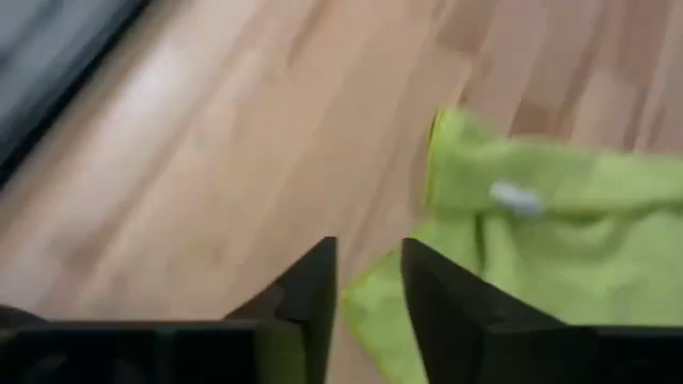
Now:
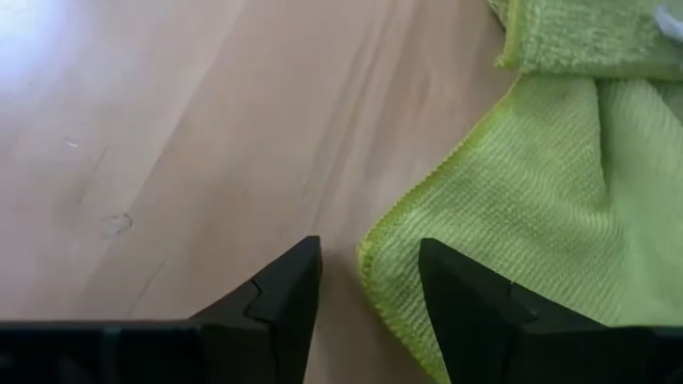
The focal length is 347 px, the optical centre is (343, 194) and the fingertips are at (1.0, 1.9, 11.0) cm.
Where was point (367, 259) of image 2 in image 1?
[345, 300]
